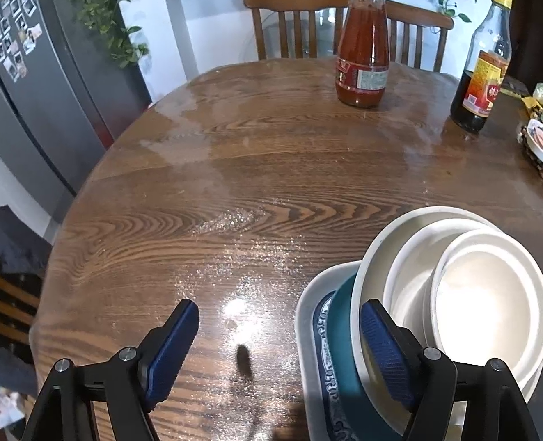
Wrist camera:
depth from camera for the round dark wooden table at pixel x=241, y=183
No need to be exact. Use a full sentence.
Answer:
The camera is separated from the round dark wooden table at pixel x=241, y=183 by 25cm.
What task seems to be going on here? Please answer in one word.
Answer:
Stacking
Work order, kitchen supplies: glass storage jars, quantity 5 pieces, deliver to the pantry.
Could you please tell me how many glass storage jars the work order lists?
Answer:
5 pieces
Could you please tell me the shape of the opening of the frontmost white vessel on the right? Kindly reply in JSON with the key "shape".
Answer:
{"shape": "round"}
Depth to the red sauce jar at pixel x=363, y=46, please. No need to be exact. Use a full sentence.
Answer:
The red sauce jar at pixel x=363, y=46 sits 24cm from the camera.
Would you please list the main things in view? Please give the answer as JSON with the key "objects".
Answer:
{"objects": ["wooden table", "stack of bowls and dishes", "jar of red sauce", "bottle of dark liquid", "wooden chairs", "green leaves", "black gripper fingers"]}
